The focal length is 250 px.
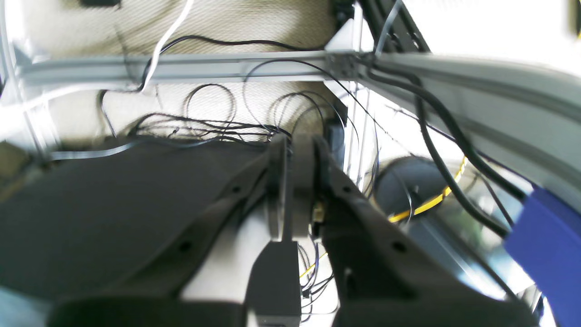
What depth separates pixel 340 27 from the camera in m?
0.532

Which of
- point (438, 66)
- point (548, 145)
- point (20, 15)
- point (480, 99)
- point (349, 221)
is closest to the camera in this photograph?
point (349, 221)

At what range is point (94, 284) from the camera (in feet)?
0.849

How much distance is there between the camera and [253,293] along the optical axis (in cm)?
26.1

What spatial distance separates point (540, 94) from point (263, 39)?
547mm

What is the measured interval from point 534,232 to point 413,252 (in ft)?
0.423

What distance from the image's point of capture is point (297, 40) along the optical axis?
574 mm

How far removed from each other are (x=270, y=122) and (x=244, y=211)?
1.997 ft

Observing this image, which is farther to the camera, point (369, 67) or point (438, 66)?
point (369, 67)

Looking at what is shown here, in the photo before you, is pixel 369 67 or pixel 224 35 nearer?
pixel 369 67

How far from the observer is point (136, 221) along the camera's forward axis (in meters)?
0.352

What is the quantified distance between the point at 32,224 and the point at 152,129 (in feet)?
1.249

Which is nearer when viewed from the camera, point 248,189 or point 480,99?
point 248,189

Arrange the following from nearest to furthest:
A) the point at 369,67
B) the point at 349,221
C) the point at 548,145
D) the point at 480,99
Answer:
1. the point at 349,221
2. the point at 548,145
3. the point at 480,99
4. the point at 369,67

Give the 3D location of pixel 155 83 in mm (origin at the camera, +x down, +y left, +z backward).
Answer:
(-190, 322, -562)

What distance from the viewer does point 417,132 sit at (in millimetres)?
672

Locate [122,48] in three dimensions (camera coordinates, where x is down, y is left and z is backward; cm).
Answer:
(-27.7, 40.7, -57.5)

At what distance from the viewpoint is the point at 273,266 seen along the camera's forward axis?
294 millimetres

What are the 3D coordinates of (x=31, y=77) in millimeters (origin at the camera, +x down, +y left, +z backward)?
(-201, 599, -546)

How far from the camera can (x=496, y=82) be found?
0.577 ft

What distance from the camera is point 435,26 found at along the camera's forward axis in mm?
567

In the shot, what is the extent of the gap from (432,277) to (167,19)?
689mm
